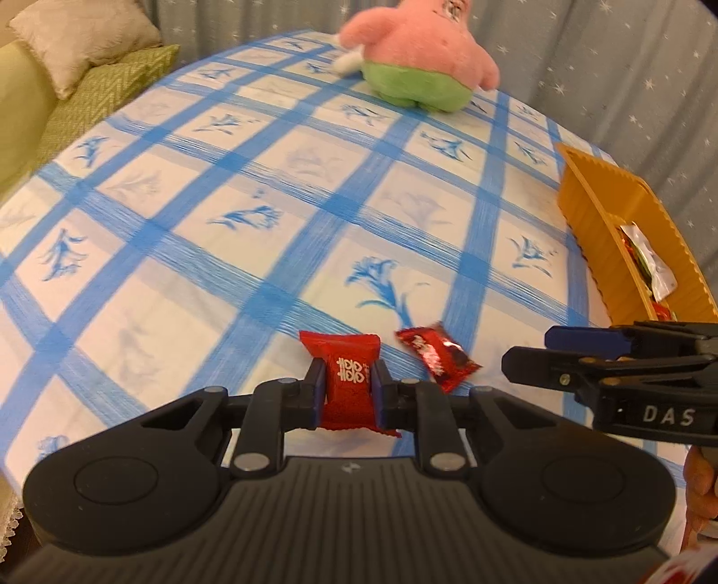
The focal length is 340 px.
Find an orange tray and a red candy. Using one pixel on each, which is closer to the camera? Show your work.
Orange tray: pixel (597, 183), depth ≈ 33.6 cm
Red candy: pixel (444, 357), depth ≈ 19.6 cm
Compare the depths: 19.6 < 33.6
Closer to the camera: red candy
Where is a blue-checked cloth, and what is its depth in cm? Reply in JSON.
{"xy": [255, 201], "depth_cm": 26.4}
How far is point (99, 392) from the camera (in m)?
0.156
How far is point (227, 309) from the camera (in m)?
0.206
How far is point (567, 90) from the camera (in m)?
0.557
